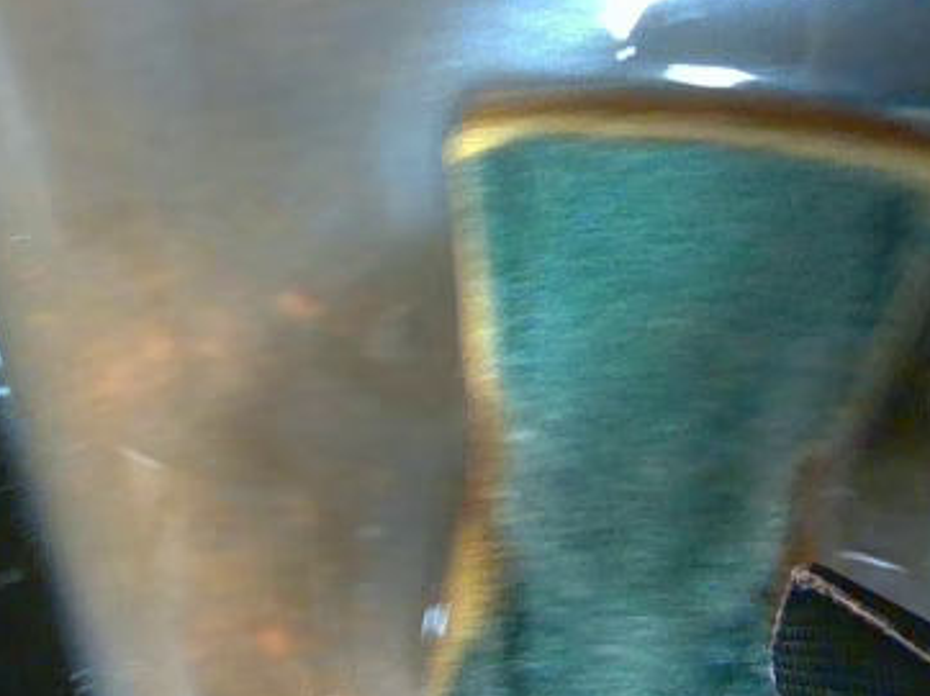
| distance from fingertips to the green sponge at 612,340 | 4 centimetres. |
